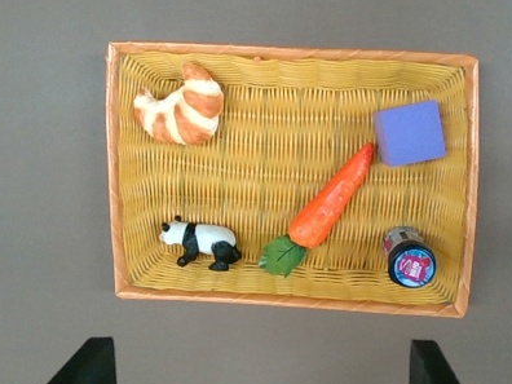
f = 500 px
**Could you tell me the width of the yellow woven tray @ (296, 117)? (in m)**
0.28

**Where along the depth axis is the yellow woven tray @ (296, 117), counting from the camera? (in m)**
0.59

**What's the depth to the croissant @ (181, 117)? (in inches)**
22

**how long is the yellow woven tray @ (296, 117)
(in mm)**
399

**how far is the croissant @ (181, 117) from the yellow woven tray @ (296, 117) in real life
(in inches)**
5

